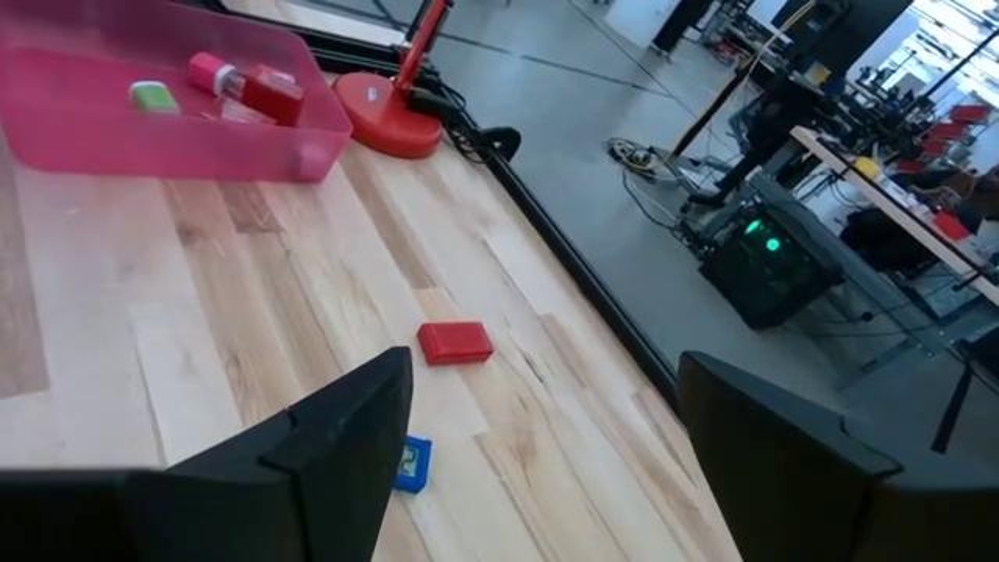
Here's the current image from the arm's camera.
The left/right gap between the gripper fingers and the pink tray @ (320, 139) measures 17.8 centimeters left.
For the fingertips to be even with the pink tray @ (320, 139), the arm must advance 39.2 centimeters.
To face the pink tray @ (320, 139) head-on, the arm should shift in its camera frame up.
